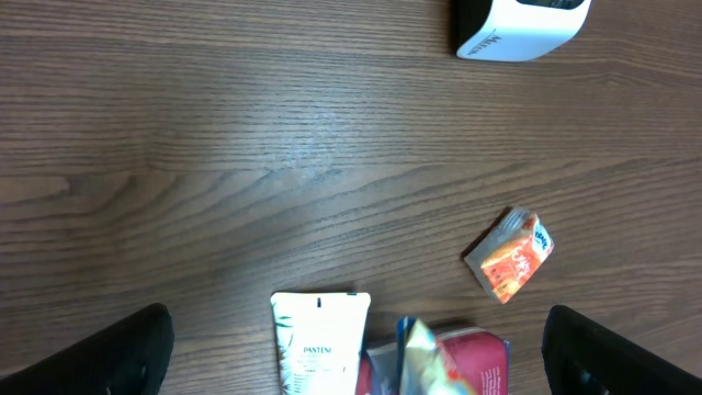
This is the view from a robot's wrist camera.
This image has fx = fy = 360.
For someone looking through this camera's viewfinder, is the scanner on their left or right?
Right.
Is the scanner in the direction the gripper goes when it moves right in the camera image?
Yes.
